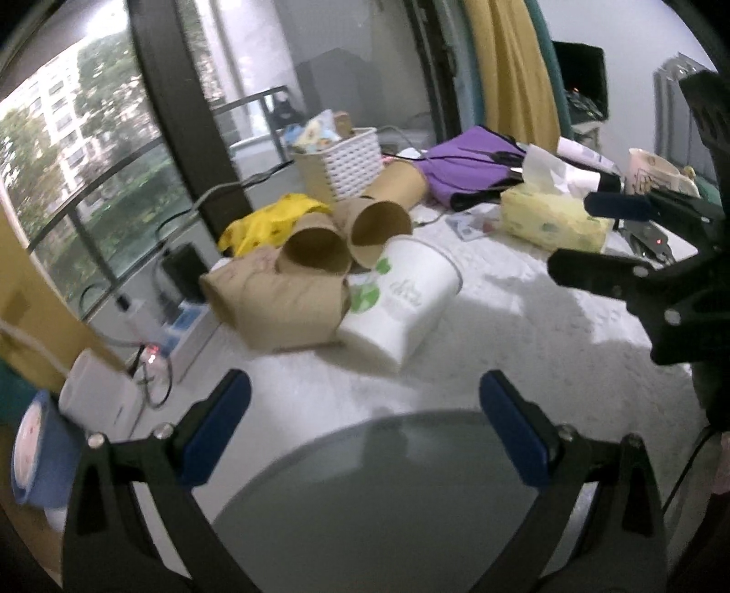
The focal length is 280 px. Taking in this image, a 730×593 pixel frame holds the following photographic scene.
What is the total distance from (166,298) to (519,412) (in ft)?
1.151

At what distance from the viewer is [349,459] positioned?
15.7 cm

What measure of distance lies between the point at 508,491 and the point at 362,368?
13.9cm

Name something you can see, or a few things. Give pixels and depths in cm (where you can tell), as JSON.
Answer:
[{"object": "round grey mat", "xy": [402, 497], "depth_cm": 13.0}, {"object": "blue bowl", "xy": [40, 458]}]

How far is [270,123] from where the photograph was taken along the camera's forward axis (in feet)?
1.718

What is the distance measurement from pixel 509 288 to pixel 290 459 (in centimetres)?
22.6

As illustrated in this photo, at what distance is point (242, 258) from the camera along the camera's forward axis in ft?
0.882

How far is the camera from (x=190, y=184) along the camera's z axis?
1.134ft

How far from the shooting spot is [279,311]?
0.683 ft

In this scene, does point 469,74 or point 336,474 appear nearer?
point 336,474

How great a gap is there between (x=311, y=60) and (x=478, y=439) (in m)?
0.764

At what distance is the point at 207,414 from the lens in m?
0.075

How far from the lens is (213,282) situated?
237 mm

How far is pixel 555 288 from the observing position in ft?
0.690

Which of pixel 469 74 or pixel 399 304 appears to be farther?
pixel 469 74

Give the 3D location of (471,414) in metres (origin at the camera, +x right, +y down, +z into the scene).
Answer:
(0.069, 0.076, 0.158)

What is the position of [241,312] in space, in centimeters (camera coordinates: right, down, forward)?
(-9.7, 1.4, 21.0)
